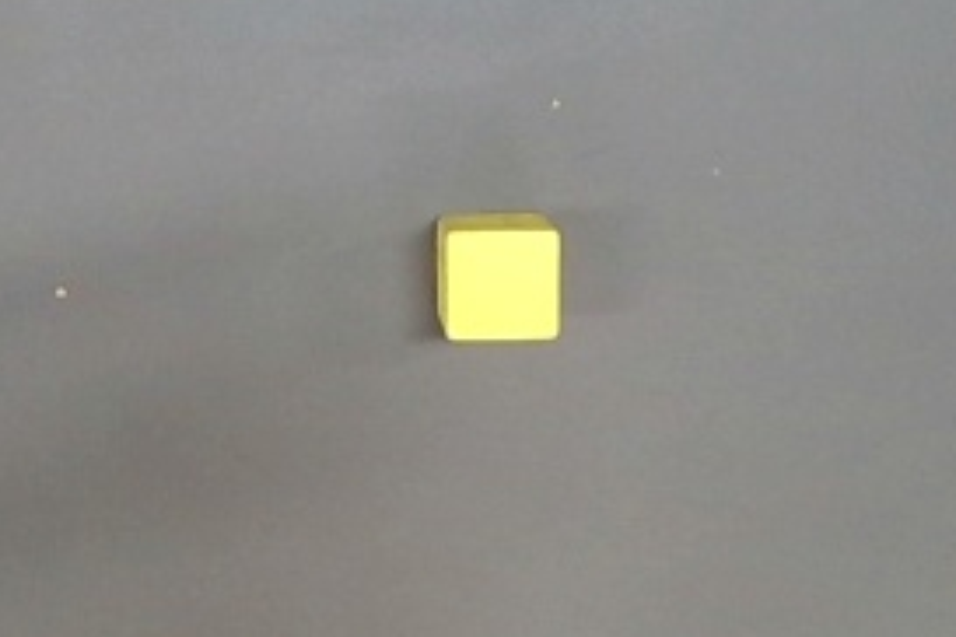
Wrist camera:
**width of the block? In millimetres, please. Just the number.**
55

